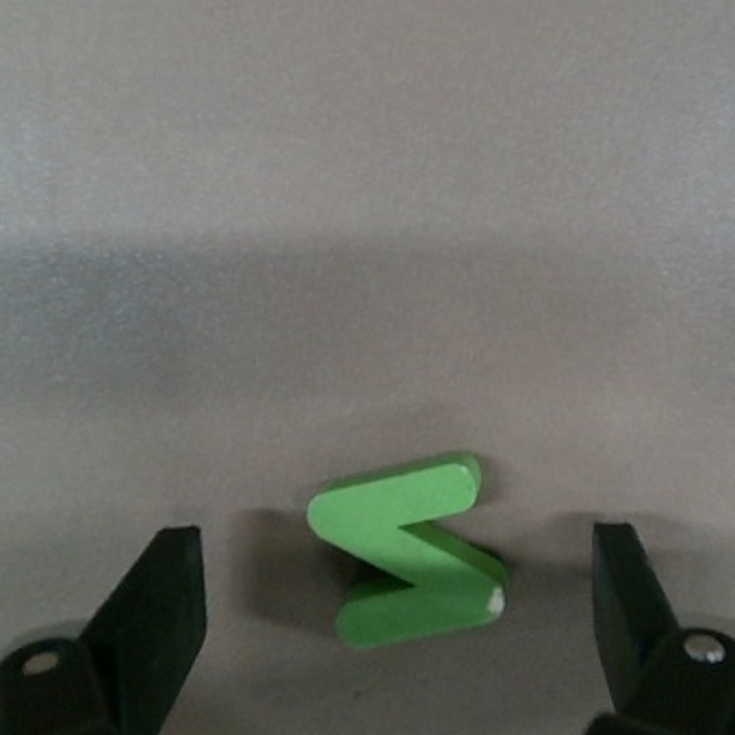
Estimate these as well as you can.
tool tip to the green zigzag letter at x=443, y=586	16 mm
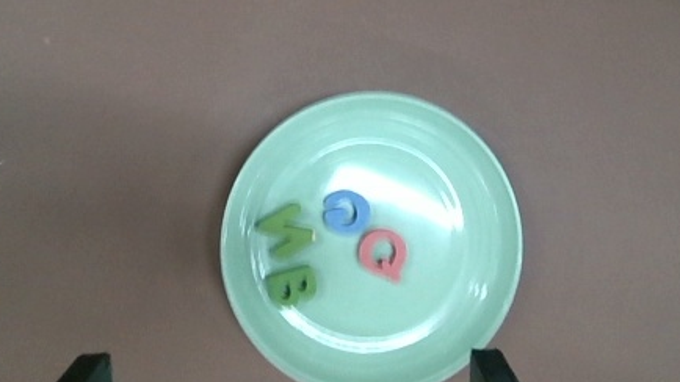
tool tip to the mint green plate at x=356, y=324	254 mm
